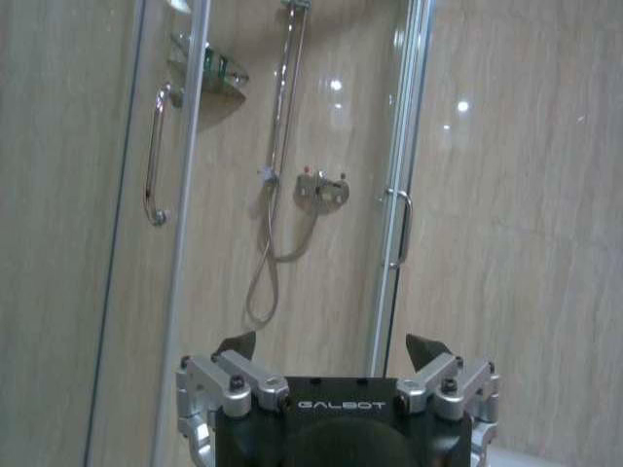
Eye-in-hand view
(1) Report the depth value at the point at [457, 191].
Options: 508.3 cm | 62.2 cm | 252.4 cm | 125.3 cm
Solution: 125.3 cm
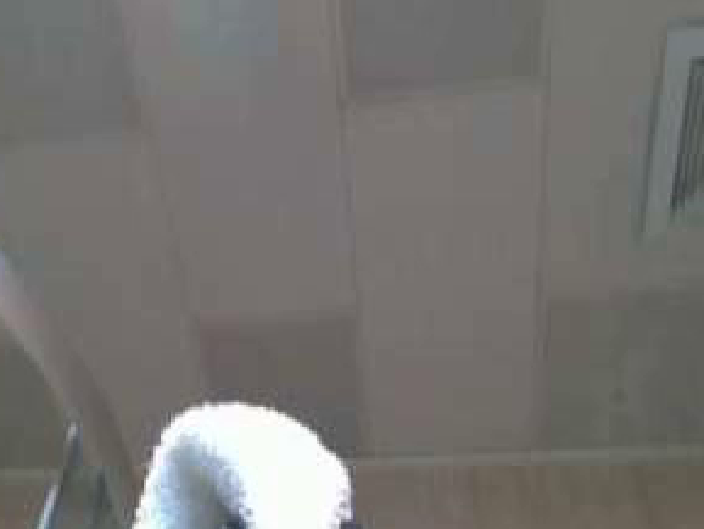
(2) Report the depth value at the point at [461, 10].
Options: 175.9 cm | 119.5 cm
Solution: 119.5 cm
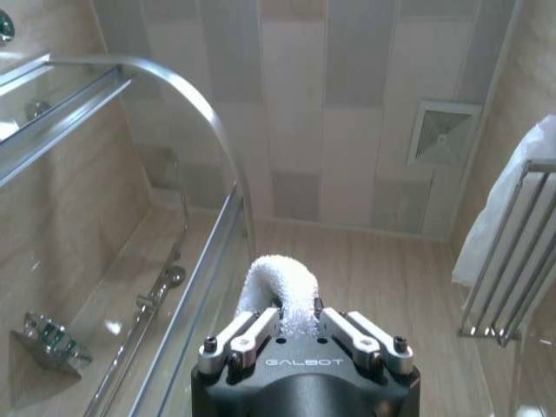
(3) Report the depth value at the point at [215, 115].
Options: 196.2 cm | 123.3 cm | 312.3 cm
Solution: 123.3 cm
